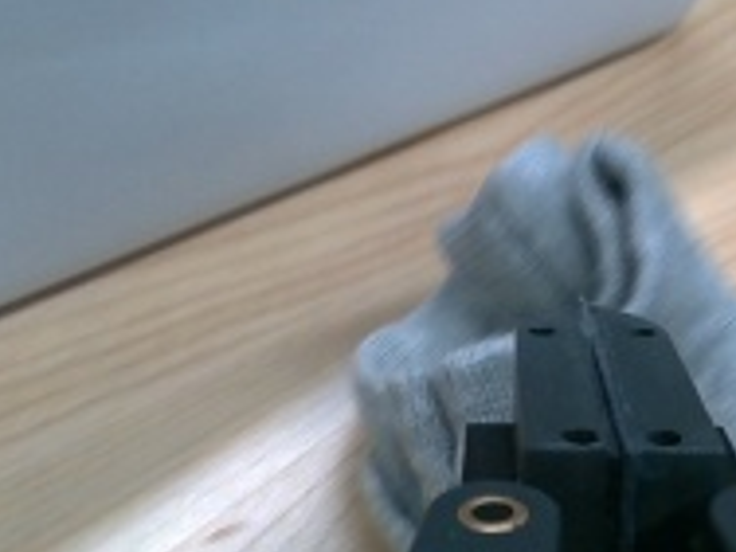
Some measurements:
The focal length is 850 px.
[request] How far do you reckon the sock at (589, 225) is from the spot at (577, 283)?
[reply] Approximately 0.9 cm.
[request] Of the two, the spot at (577, 193) and the spot at (730, 107), which one is farther back?
[reply] That's the spot at (730, 107).
[request] the camera and the spot at (240, 103) more than 30 cm apart?
[reply] no
[request] farther from camera: the spot at (409, 154) than the sock at (589, 225)?
[reply] yes
[request] Which is the more distant of the spot at (577, 283) and the spot at (510, 111)?
[reply] Probably the spot at (510, 111).
[request] please estimate depth for the spot at (236, 467)
[reply] 13.7 cm, roughly.
